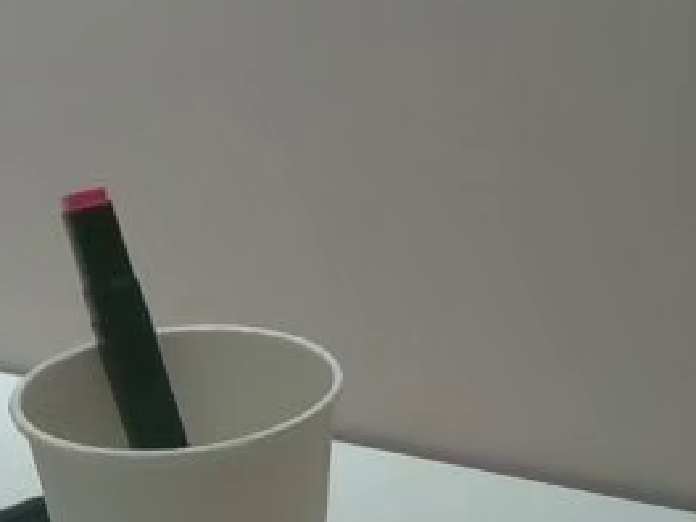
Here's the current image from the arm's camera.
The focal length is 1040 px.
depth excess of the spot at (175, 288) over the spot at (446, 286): 7cm.
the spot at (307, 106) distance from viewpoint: 46cm.
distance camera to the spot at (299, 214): 48cm.
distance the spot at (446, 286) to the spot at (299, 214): 8cm.
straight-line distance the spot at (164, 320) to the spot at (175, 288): 2cm.
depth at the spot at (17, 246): 57cm.
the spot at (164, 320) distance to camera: 54cm.
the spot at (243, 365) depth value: 32cm.
